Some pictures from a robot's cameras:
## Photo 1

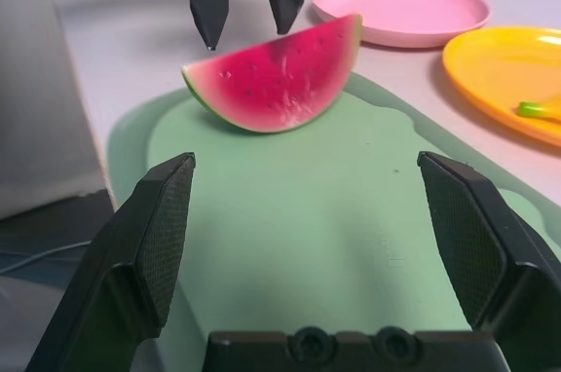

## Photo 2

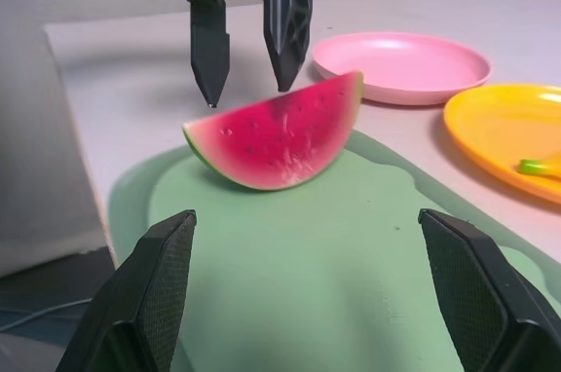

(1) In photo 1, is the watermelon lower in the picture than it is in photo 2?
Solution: No.
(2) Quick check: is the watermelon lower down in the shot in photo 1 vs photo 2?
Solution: No.
